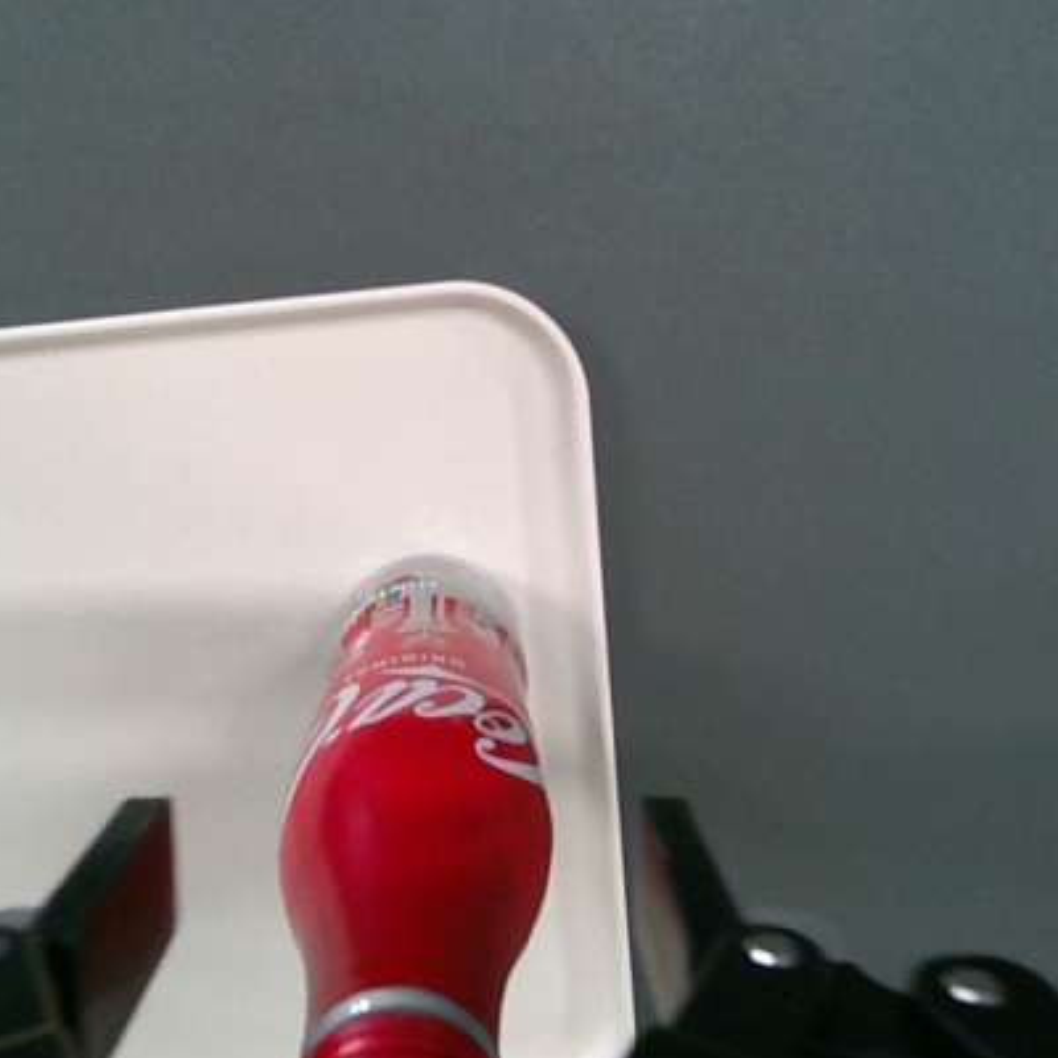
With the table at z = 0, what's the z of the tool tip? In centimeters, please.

I'd estimate 13.7 centimeters.

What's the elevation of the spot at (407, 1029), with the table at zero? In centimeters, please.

Its height is 17.0 centimeters.

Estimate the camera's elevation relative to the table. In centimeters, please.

It's 27.9 centimeters up.

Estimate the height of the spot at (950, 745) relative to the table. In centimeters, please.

It's 0.0 centimeters up.

